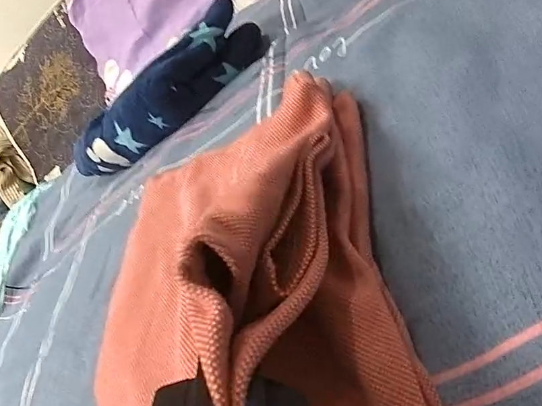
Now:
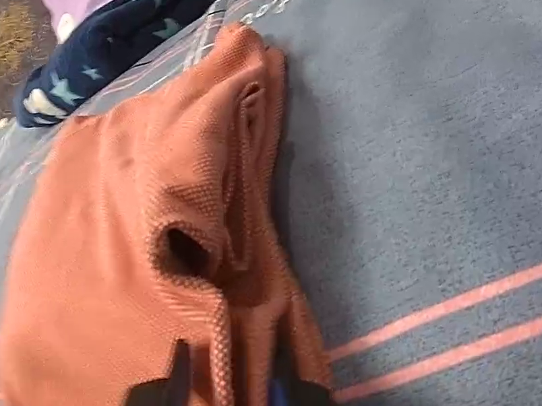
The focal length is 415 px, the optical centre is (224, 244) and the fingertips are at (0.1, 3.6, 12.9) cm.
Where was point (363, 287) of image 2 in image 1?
[470, 316]
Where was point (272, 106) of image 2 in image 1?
[352, 154]
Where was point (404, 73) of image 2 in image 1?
[478, 115]
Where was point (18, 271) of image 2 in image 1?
[108, 323]
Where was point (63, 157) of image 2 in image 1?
[146, 212]
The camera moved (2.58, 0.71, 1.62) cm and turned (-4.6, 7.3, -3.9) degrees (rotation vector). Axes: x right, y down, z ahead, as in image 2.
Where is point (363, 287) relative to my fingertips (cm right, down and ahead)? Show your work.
In image 1: (470, 316)
Lens distortion: too large to triangulate
Estimated depth ≈ 12.0 cm
Right of the camera ≈ 4.2 cm
Down from the camera ≈ 1.3 cm
From the fingertips = (right, down, depth) − fingertips = (4.2, 1.3, 12.0) − (0.1, 3.6, 12.9) = (4.1, -2.3, -0.9) cm
Would closing now pinch that exact spot? no
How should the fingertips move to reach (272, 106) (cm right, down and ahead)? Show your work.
In image 1: (352, 154)
Lens distortion: too large to triangulate
Estimated depth ≈ 19.3 cm
Right of the camera ≈ 2.3 cm
Down from the camera ≈ -6.7 cm
From the fingertips = (right, down, depth) − fingertips = (2.3, -6.7, 19.3) − (0.1, 3.6, 12.9) = (2.2, -10.3, 6.4) cm
Would closing now pinch that exact spot? no
